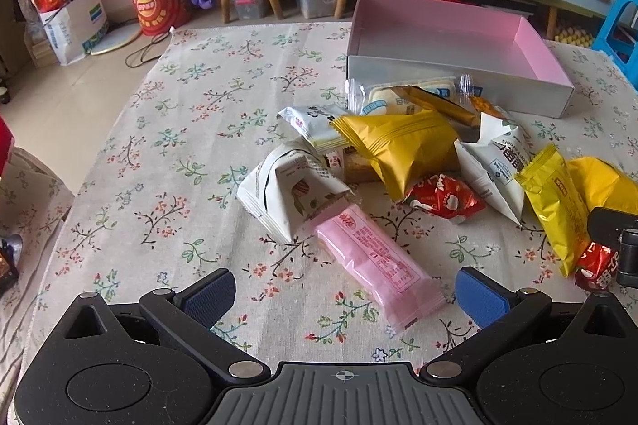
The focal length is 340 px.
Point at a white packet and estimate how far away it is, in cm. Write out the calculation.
Pixel: (289, 188)
Edge pixels: (262, 224), (323, 167)
Span in the image = sqrt((323 - 262)^2 + (224 - 167)^2) = 83 px
Real span ≈ 5.8 cm
Distance = focal length * real span / span in the image = 340 * 5.8 / 83 = 23.8 cm
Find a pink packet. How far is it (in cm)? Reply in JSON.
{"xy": [407, 292], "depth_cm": 19.0}
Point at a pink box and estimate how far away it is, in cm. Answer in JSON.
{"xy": [402, 39], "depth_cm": 42.5}
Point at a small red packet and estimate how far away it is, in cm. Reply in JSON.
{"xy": [444, 196], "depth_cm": 22.6}
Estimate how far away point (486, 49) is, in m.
0.42
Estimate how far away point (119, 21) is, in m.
1.27
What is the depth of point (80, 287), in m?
0.21
